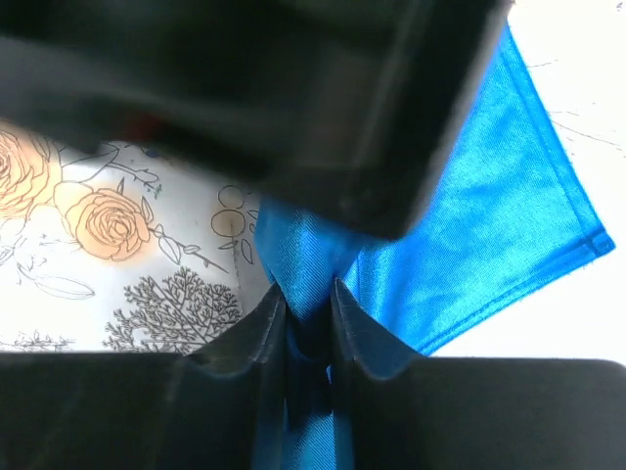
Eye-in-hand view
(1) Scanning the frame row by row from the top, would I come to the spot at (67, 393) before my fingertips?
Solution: No
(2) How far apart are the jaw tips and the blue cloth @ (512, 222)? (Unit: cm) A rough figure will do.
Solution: Around 9 cm
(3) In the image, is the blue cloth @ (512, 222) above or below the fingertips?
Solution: Above
